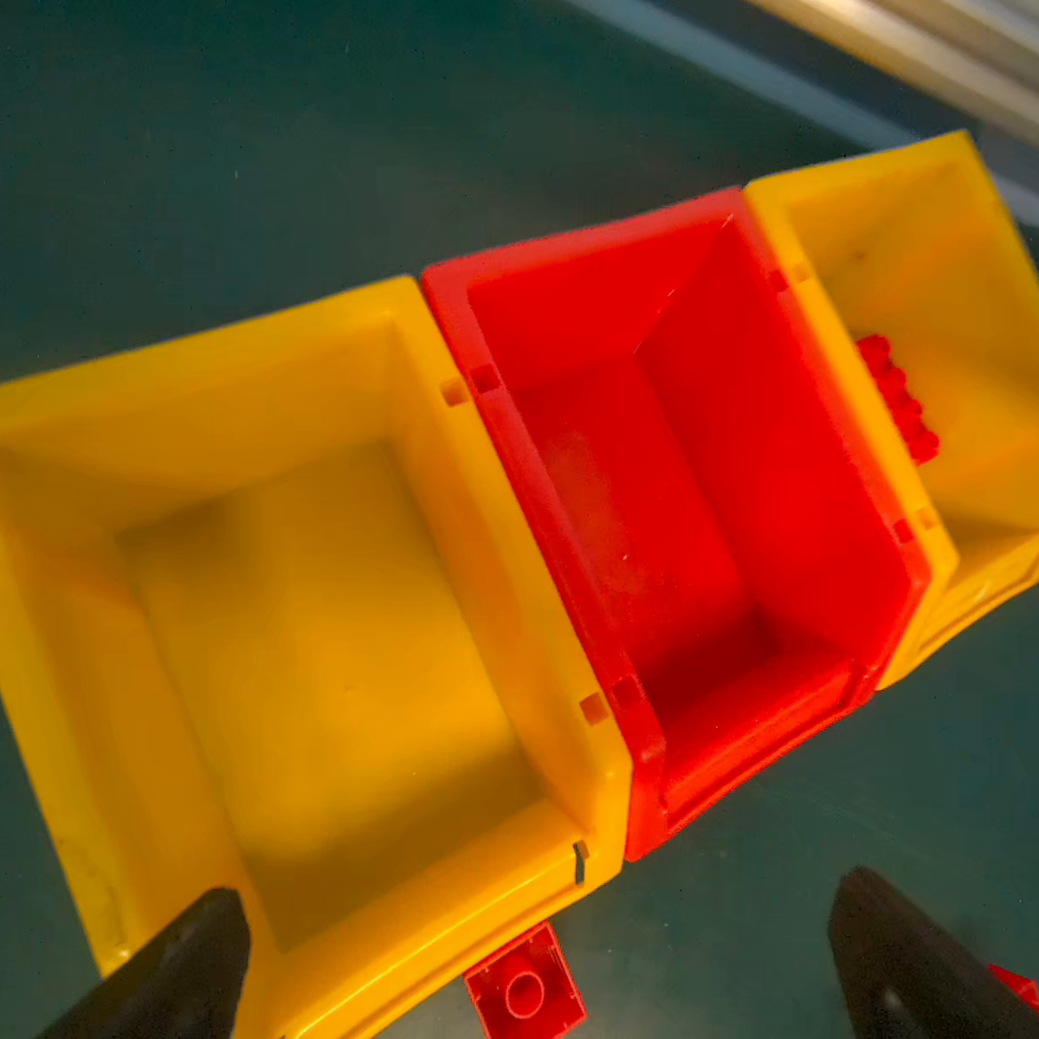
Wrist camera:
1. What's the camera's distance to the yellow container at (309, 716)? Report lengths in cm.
20.5 centimeters
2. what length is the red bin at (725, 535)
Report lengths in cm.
18.0 centimeters
